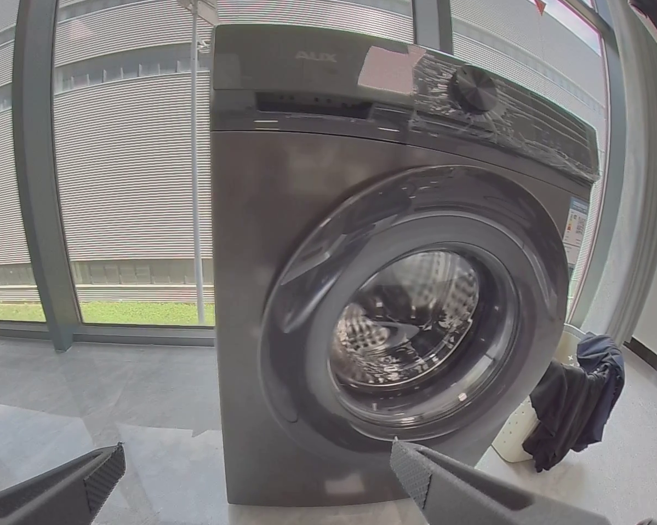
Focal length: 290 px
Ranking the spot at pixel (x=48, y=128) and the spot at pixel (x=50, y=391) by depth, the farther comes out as the spot at pixel (x=48, y=128).
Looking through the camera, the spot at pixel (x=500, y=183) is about 319 mm away.
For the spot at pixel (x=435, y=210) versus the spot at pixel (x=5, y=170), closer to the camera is the spot at pixel (x=435, y=210).
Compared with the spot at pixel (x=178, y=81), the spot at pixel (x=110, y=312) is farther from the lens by 165 mm.
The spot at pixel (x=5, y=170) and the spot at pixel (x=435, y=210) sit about 1496 mm from each other.
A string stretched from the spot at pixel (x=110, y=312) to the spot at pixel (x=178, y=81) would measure 1004 mm.
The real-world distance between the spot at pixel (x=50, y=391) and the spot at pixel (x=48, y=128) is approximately 1019 mm.
